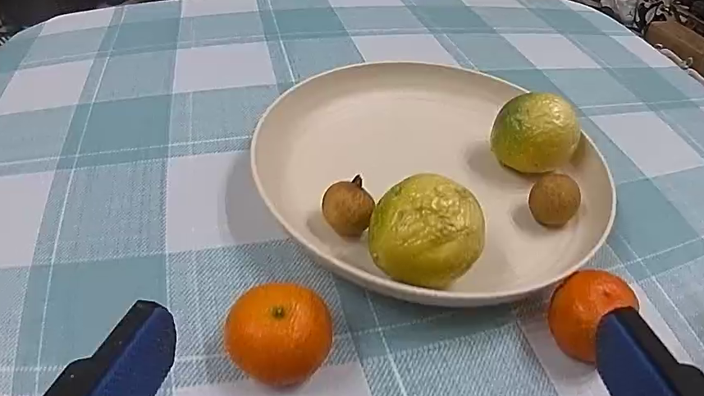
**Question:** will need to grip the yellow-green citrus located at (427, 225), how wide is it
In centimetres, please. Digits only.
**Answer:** 5.7

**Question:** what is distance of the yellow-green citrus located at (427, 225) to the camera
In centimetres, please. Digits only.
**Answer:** 23.7

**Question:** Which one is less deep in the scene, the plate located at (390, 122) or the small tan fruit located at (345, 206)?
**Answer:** small tan fruit

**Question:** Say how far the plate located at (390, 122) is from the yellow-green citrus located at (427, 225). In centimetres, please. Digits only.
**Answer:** 16.3

